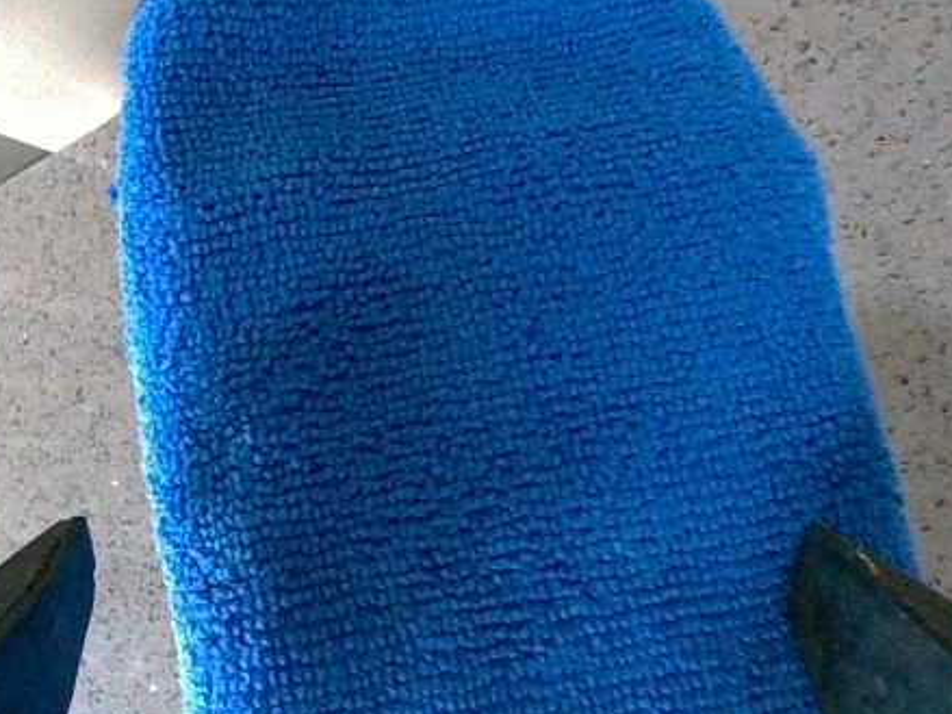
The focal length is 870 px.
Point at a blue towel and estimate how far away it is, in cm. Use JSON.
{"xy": [499, 376], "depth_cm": 10.9}
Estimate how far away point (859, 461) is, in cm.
10.7
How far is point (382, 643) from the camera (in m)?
0.100
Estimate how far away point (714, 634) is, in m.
0.101
